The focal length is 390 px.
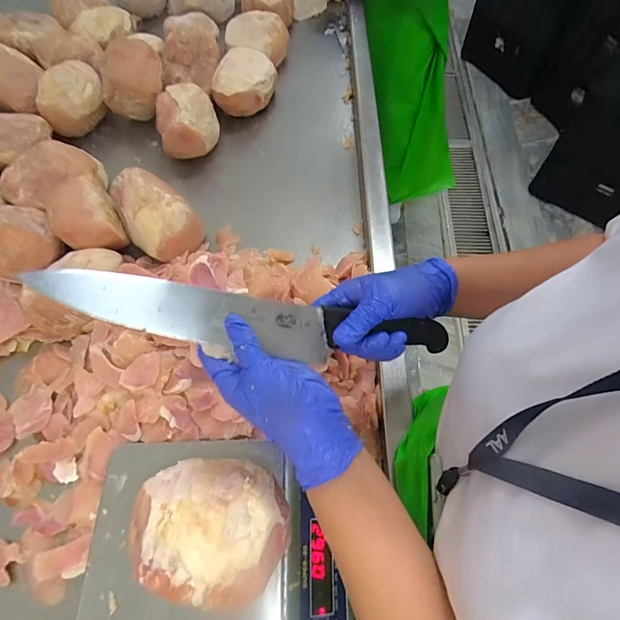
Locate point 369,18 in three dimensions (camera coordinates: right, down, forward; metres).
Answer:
(0.158, -0.781, 1.050)

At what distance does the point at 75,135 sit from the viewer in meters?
0.80

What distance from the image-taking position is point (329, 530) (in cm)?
27.7

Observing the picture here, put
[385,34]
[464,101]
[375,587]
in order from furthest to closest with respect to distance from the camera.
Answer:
[464,101]
[385,34]
[375,587]

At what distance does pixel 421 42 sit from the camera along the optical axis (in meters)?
1.02

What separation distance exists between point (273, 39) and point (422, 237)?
3.193 ft

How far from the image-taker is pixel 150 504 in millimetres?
301

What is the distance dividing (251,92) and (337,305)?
61.7 cm

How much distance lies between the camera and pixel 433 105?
4.129ft

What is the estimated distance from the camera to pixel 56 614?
44.1 cm

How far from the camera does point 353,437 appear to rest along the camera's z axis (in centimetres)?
30.2

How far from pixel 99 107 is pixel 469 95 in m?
1.93

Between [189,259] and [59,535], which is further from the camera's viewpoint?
[189,259]

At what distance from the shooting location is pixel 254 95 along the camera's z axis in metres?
0.79

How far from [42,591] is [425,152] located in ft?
4.84

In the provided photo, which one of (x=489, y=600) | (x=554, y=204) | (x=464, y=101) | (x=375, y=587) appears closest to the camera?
(x=489, y=600)

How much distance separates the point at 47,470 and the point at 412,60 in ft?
4.03

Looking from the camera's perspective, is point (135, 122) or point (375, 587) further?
point (135, 122)

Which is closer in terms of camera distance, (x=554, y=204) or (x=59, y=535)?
(x=59, y=535)

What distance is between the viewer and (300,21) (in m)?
0.99

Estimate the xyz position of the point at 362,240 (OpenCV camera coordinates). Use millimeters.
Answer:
(88, -115, 654)

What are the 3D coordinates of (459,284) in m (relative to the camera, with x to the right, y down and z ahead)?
(0.144, -0.024, 0.379)

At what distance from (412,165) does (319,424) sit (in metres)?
1.31
